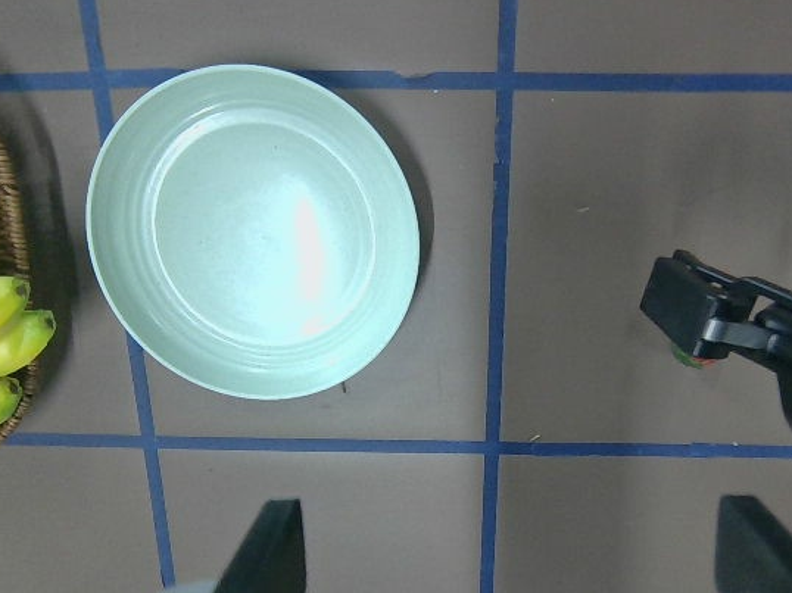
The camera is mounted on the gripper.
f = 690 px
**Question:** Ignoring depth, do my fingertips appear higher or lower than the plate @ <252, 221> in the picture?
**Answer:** In the picture, the fingertips appear lower than the plate @ <252, 221>.

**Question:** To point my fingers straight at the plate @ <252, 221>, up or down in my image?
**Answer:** It's up.

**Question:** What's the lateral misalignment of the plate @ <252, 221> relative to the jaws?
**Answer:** Roughly 14.4 centimetres to the left for the plate @ <252, 221>.

